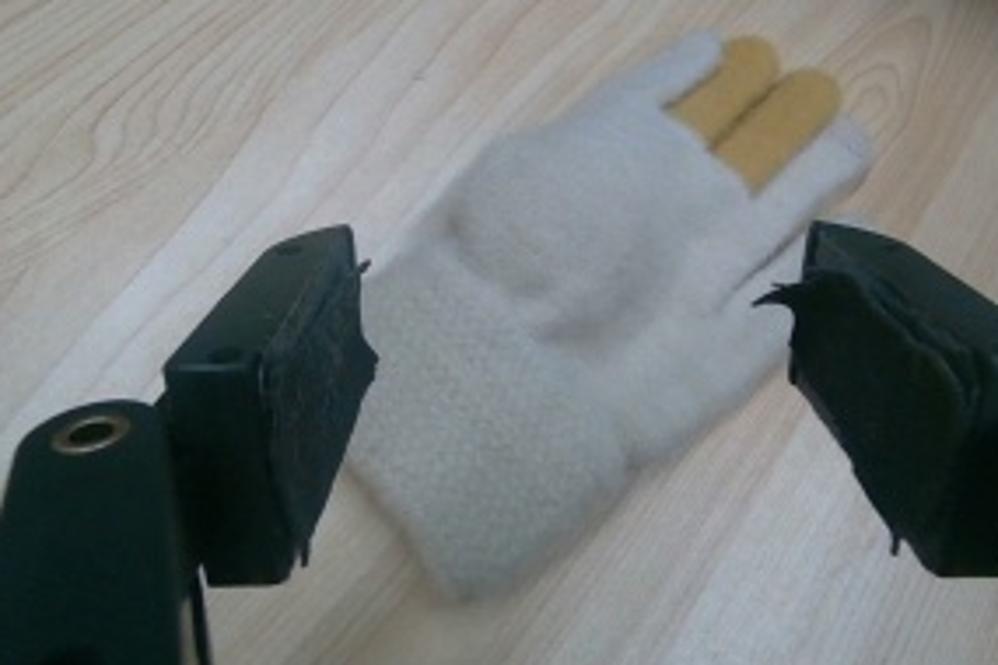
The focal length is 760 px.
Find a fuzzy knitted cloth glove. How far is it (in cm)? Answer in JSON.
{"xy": [572, 337], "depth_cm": 18.8}
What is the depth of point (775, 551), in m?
0.188
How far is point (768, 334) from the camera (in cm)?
21.4
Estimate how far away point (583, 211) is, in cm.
19.2
